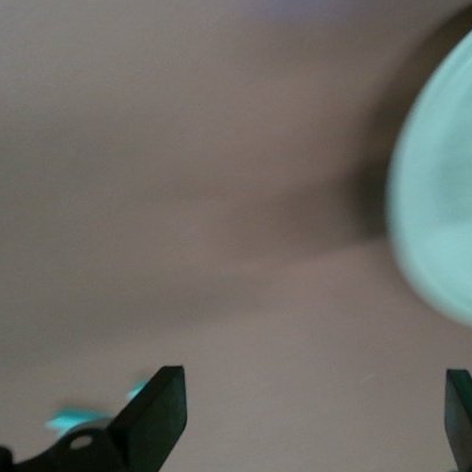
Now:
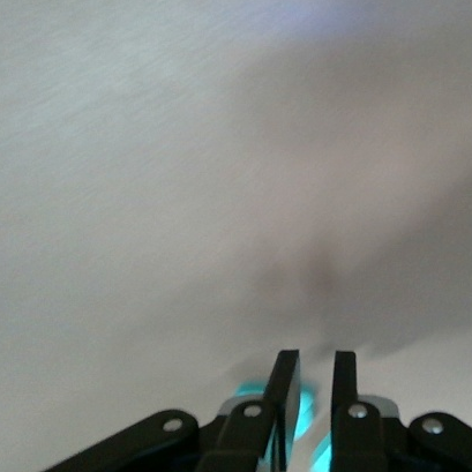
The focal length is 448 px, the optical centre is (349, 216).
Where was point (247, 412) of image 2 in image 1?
on the gripper
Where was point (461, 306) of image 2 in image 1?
[208, 392]
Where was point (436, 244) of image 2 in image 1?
[198, 362]
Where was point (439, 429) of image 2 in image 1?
on the gripper
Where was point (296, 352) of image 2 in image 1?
on the gripper
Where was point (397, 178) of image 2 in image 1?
[181, 329]
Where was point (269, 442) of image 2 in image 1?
on the gripper
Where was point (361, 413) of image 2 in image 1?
on the gripper
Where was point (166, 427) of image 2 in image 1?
on the gripper
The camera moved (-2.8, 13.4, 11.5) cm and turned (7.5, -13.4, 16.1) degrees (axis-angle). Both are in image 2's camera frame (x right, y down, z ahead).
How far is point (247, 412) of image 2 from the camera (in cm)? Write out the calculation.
In image 1: it moves with the camera, so can't triangulate
Depth by eye ≈ 11.7 cm
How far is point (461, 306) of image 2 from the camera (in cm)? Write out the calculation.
In image 1: (208, 392)
Lens distortion: small
With the camera's turn undone = (208, 392) rotated by (-7.5, 13.4, -16.1) degrees = (374, 475)
Shift in y = 475 − 306 = 169 px
Pixels from centre = 475 − 216 = 259 px
Depth = (focal length × move down − pixels from centre × move ahead) / shift = (448 × 13.4 − 259 × 11.5) / 169 = (6003.2 − 2978.5) / 169 = 3024.7 / 169 = 17.9 cm
